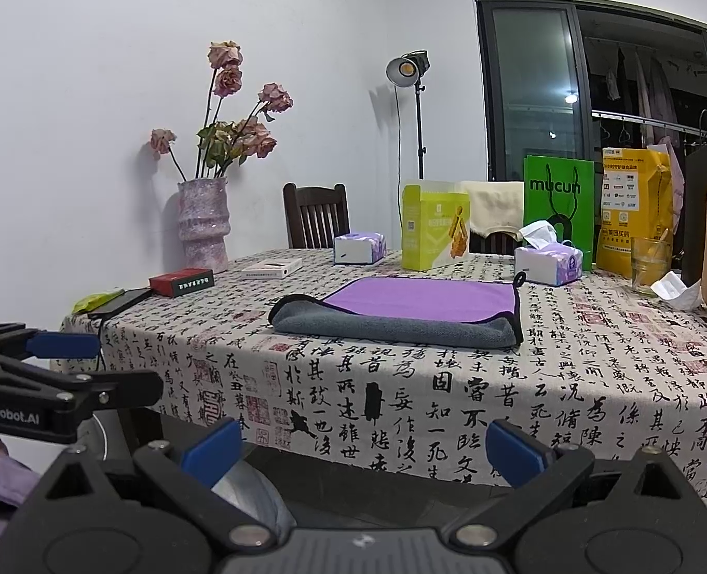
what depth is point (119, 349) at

55 cm

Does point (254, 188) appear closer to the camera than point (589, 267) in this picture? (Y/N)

N

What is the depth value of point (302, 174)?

148 cm

